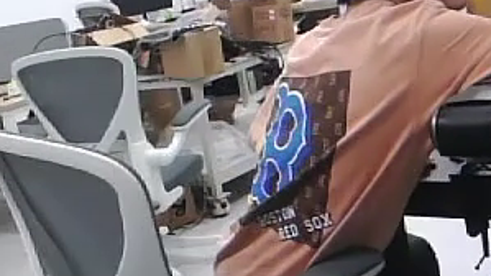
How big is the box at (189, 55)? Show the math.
Physical size ≈ 27.3 cm
Endpoints: (161, 60), (222, 50)
Size in the image = √((222 - 161)² + (60 - 50)²) = 62 px
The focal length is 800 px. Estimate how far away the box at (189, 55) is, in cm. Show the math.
Depth = focal length × physical size / size in the image = 800 × 27.3 / 62 = 352.3 cm
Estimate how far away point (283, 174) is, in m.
1.334
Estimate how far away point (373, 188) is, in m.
1.255
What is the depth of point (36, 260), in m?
1.415
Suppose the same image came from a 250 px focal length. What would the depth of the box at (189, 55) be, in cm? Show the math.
Depth = focal length × physical size / size in the image = 250 × 27.3 / 62 = 110.1 cm
